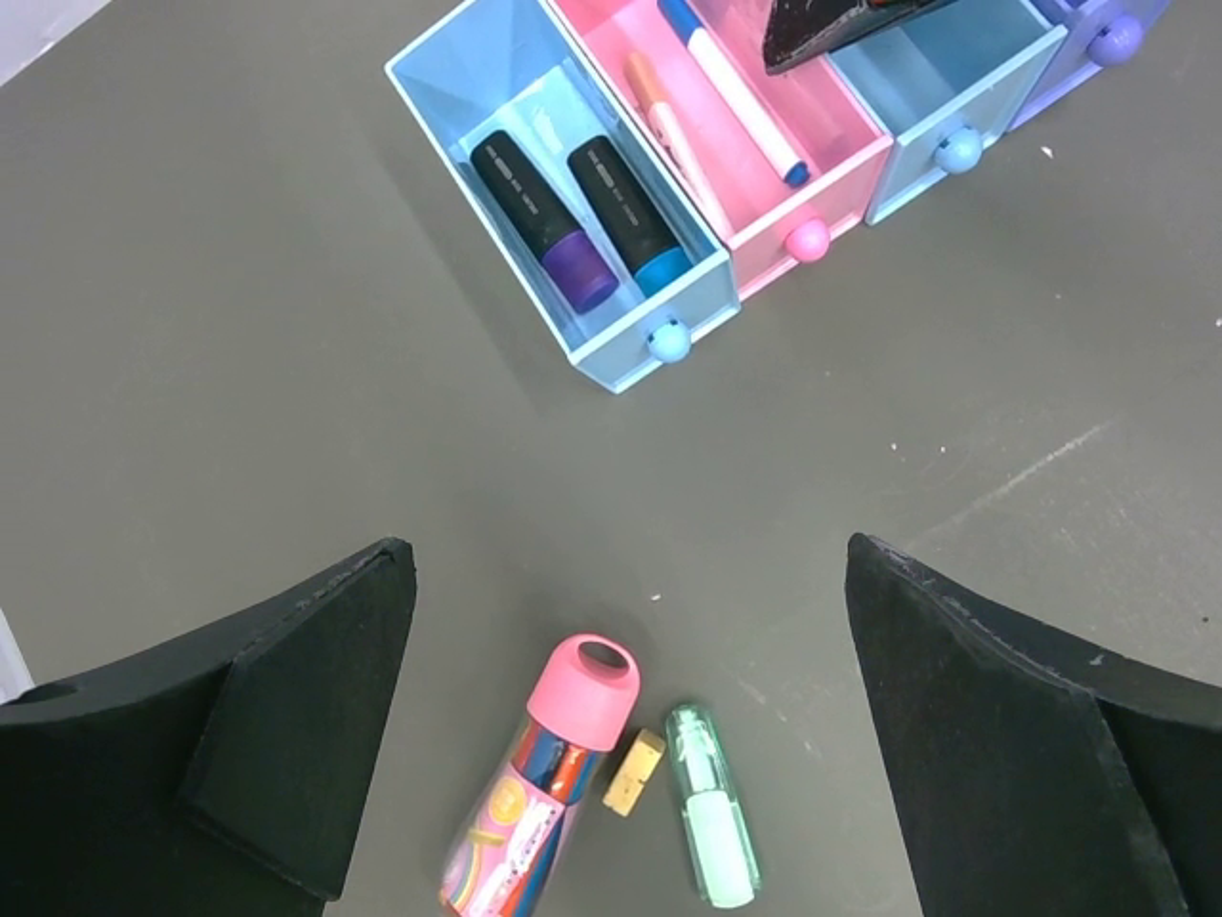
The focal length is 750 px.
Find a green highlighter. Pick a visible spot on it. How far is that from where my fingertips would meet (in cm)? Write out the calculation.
Where the fingertips would meet: pixel (625, 556), depth ≈ 14.9 cm
Green highlighter: pixel (722, 858), depth ≈ 31.9 cm
Ahead = object depth − fingertip depth = 31.9 − 14.9 = 17.0 cm
Right of the fingertips ≈ 4.3 cm
Down from the fingertips ≈ 15.3 cm
Distance = √(ahead² + right² + down²) = √(17.0² + 4.3² + 15.3²) = 23.3 cm
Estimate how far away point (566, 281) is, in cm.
35.5
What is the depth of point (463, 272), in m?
0.388
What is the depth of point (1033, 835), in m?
0.079
